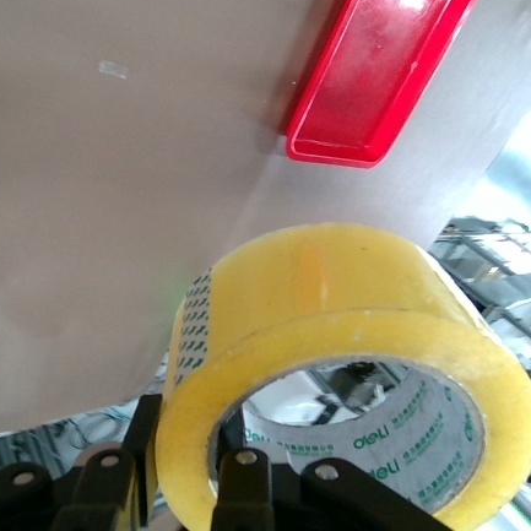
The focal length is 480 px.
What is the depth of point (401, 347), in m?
0.12
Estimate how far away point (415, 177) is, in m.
1.07
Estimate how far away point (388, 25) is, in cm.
72.3
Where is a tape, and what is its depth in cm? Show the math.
Position in the image: (319, 294)
Edges: (167, 378), (526, 376)
Apparent span = sqrt((526 - 167)^2 + (378 - 376)^2) = 359 px
Real span ≈ 9.4 cm
Depth = focal length * real span / apparent span = 480 * 9.4 / 359 = 12.6 cm
